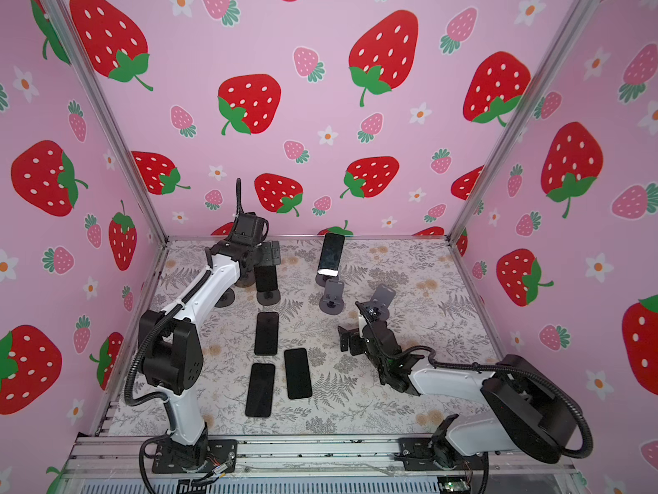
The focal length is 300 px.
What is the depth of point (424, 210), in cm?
117.6
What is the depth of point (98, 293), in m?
0.859
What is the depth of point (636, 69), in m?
0.597
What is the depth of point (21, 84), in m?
0.624
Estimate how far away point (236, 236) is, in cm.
70.5
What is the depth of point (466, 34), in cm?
75.3
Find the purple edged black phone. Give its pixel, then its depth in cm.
(261, 388), 86.3 cm
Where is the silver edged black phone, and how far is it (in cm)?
(296, 369), 88.2 cm
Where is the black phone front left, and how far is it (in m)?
(267, 326), 0.966 m
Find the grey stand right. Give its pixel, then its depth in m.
(384, 295), 0.951 m
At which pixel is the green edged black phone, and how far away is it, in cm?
(330, 262), 103.7 cm
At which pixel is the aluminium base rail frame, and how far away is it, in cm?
(106, 467), 74.1 cm
